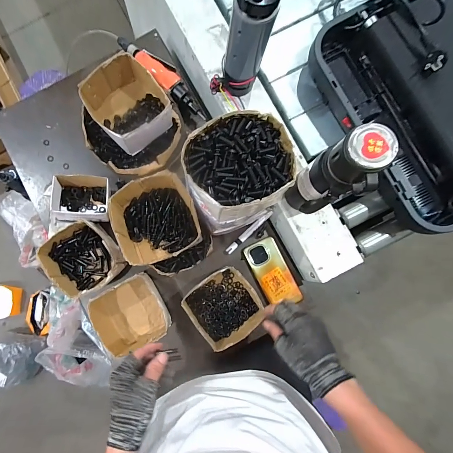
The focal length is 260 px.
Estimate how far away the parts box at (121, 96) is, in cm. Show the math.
Edge pixels: (98, 66), (155, 139)
Physical size parallel to the image plane ≈ 19.5 cm
Size in pixels = √((155 − 98)² + (139 − 66)²) = 93 px
Distance = focal length × physical size / size in pixels = 260 × 19.5 / 93 = 54.5 cm
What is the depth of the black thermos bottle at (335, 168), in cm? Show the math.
Edge pixels: (293, 208), (395, 133)
Physical size parallel to the image plane ≈ 21.3 cm
Size in pixels = √((395 − 293)² + (208 − 133)²) = 127 px
Distance = focal length × physical size / size in pixels = 260 × 21.3 / 127 = 43.6 cm
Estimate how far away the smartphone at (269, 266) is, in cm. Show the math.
Edge pixels: (262, 238), (295, 302)
Physical size parallel to the image plane ≈ 16.8 cm
Size in pixels = √((295 − 262)² + (302 − 238)²) = 72 px
Distance = focal length × physical size / size in pixels = 260 × 16.8 / 72 = 60.7 cm
